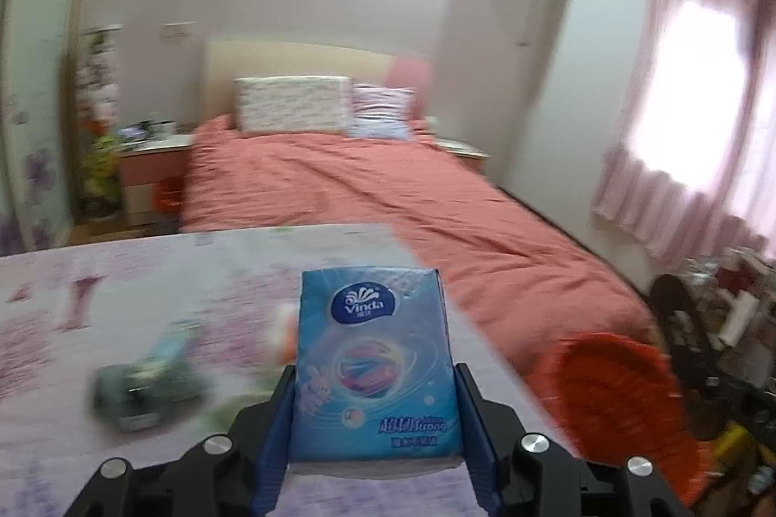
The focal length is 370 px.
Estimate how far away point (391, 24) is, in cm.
195.4
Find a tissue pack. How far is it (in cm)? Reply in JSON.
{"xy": [375, 394], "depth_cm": 9.9}
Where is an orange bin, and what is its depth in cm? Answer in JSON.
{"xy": [607, 388], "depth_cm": 45.8}
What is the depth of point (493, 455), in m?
0.07
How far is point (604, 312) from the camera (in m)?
0.97
